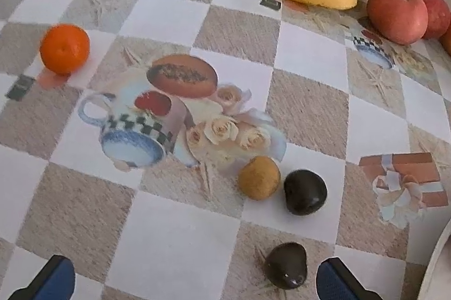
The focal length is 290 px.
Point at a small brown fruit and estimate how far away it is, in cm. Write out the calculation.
Location: (260, 175)
Endpoints: (245, 193), (275, 163)
Span in pixels = √((275 - 245)² + (193 - 163)²) = 42 px
Real span ≈ 2.6 cm
Depth = focal length · real span / span in pixels = 290 · 2.6 / 42 = 18.0 cm
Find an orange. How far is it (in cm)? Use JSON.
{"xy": [65, 47], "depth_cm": 18.5}
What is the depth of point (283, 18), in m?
0.239
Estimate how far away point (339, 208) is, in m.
0.180
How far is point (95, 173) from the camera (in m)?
0.183
